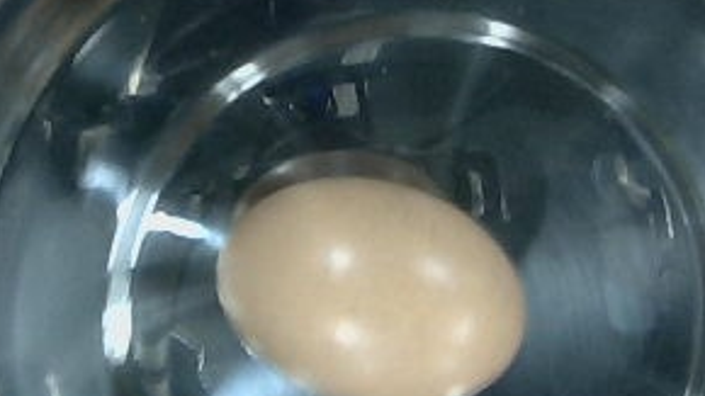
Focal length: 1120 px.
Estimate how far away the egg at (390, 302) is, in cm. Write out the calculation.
Actual size ≈ 6.1 cm
Edge pixels: (234, 224), (508, 361)
Apparent size = √((508 - 234)² + (361 - 224)²) = 306 px
Distance from the camera = focal length · actual size / apparent size = 1120 · 6.1 / 306 = 22.3 cm
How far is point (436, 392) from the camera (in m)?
0.22
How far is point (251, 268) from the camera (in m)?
0.22
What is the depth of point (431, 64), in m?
0.24
